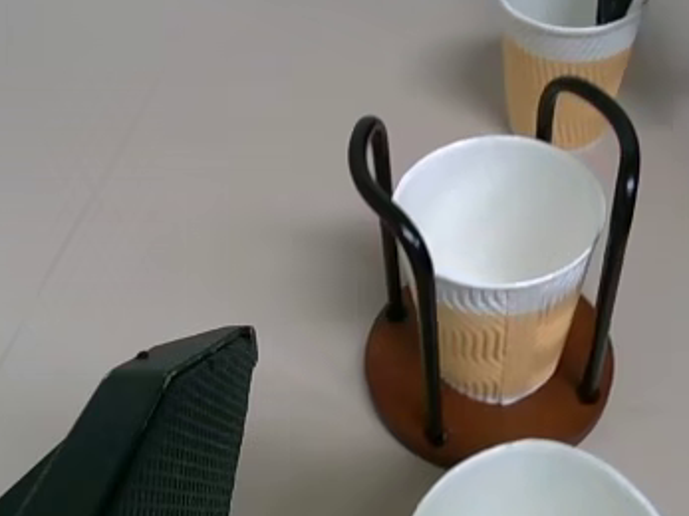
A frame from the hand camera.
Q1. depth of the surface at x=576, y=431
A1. That's 29.1cm.

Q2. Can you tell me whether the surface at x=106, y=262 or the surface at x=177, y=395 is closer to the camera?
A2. Going with the surface at x=177, y=395.

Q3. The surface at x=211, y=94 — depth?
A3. Maybe 45.6cm.

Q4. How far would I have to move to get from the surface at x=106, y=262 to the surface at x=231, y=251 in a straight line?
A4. Around 6.0cm.

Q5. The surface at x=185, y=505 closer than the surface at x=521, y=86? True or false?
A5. true

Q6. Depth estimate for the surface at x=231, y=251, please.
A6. Close to 37.6cm.

